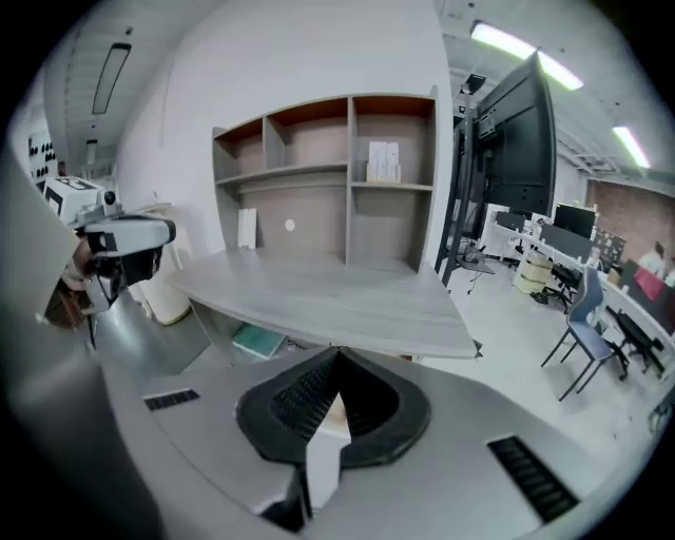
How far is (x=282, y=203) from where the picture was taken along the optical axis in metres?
0.682

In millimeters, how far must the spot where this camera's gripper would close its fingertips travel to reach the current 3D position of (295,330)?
228

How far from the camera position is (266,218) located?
0.741 metres

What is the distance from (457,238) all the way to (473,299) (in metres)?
1.241

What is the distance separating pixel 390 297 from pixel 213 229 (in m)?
1.098

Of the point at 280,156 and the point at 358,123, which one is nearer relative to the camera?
the point at 358,123

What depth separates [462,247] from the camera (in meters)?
0.951

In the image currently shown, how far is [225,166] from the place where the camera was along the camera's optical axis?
1.974 ft

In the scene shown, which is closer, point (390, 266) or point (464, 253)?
point (390, 266)

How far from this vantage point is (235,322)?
0.756m

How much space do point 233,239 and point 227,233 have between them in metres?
0.052

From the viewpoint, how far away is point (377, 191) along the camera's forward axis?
558 millimetres

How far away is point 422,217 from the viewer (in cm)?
50.5

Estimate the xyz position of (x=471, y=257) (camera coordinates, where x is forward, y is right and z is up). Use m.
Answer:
(0.886, 0.894, 0.073)

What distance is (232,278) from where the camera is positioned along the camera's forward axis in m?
0.492

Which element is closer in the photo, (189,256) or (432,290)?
(432,290)

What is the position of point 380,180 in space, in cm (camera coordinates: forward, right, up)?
(45.5, 13.1, 27.5)

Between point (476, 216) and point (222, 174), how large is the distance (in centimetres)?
412.1

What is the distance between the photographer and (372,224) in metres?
0.618

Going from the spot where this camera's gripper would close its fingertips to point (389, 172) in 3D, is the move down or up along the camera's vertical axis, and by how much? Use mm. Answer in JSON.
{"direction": "up", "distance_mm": 355}

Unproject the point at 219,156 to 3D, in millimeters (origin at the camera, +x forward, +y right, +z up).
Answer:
(559, -559, 531)

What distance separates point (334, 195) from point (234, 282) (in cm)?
49.2

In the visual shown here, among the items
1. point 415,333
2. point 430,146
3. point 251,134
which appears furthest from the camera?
point 251,134

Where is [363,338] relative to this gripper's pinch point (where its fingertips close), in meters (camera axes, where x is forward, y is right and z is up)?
(0.182, 0.055, -0.079)

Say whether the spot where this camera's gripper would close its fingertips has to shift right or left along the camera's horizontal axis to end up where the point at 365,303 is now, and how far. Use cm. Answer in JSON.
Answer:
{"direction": "right", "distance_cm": 7.4}

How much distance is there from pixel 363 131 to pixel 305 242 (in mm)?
523

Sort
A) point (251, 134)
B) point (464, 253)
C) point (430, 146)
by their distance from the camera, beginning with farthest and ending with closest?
point (464, 253) > point (251, 134) > point (430, 146)
